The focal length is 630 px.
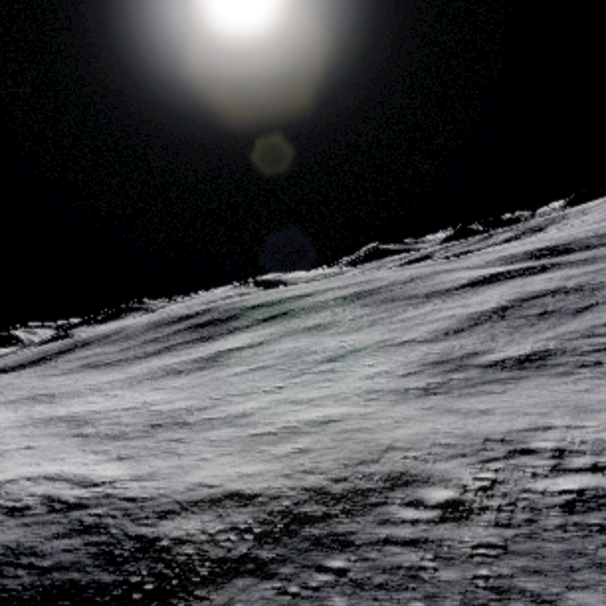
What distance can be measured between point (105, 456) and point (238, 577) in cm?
1445

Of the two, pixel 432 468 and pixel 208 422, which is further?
pixel 208 422

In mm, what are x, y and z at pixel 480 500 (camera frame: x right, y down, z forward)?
(4911, 5337, 19143)

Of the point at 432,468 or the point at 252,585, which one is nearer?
the point at 252,585

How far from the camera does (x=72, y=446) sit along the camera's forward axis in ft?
107

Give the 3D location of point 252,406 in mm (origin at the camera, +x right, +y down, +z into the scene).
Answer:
(-2846, 5430, 35969)

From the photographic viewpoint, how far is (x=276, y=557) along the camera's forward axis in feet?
60.1

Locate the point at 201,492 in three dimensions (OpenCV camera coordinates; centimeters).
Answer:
(-370, 653, 2388)

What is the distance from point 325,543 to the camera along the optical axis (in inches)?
731

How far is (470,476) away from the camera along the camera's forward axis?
20894 mm

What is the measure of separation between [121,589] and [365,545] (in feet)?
21.4

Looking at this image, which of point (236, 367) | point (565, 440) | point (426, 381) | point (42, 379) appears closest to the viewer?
point (565, 440)

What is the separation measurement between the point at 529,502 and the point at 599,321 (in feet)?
78.8

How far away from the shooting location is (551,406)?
1010 inches

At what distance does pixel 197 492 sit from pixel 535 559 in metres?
12.3

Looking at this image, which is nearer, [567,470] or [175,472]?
[567,470]

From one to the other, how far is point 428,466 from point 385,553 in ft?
17.7

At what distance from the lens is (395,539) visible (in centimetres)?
1802

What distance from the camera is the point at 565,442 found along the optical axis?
71.8ft

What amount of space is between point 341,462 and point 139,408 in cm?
2097

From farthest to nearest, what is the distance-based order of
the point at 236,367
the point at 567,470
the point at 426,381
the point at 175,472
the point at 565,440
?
the point at 236,367 > the point at 426,381 > the point at 175,472 > the point at 565,440 > the point at 567,470

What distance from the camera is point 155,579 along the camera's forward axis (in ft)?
59.9

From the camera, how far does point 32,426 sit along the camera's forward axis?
39.9 m
